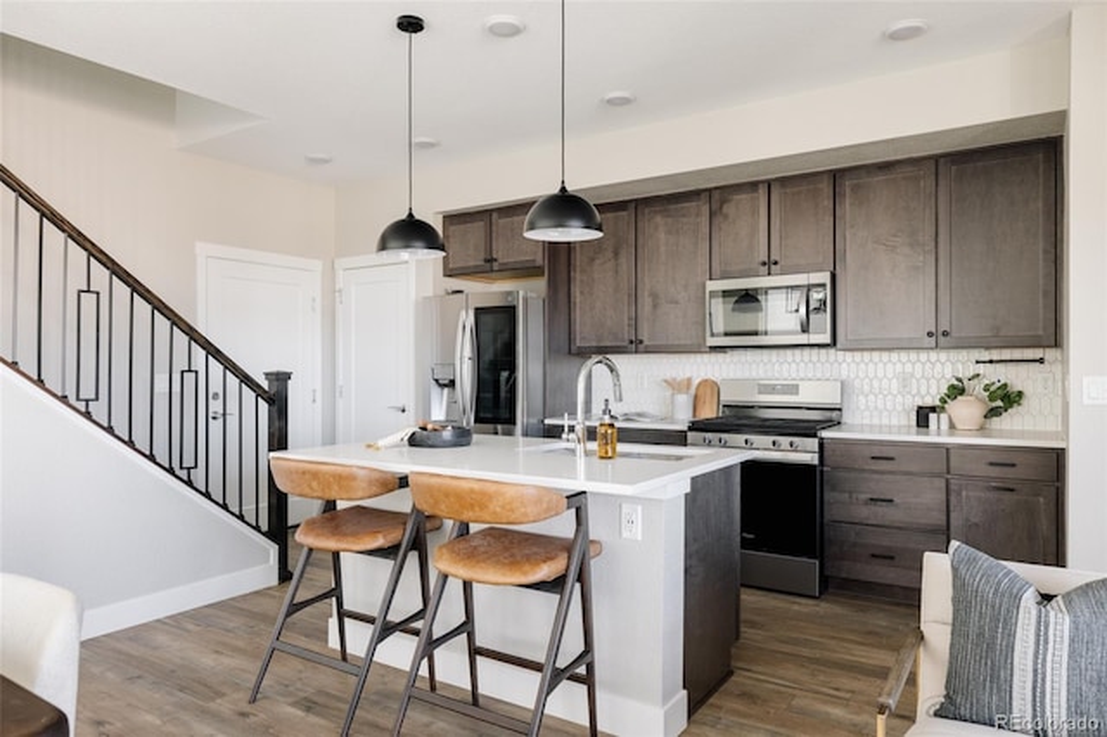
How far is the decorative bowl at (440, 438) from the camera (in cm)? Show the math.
Opposite edges: (407, 439), (472, 435)
Actual size ≈ 27.8 cm
Size in pixels = √((472 - 407)² + (439 - 435)²) = 65 px
Focal length ≈ 730 px
Distance = focal length · actual size / size in pixels = 730 · 27.8 / 65 = 312.2 cm
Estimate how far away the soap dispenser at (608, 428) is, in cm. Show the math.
Opposite edges: (606, 398), (606, 459)
Actual size ≈ 22.7 cm
Size in pixels = 459 - 398 = 61 px
Distance = focal length · actual size / size in pixels = 730 · 22.7 / 61 = 271.7 cm
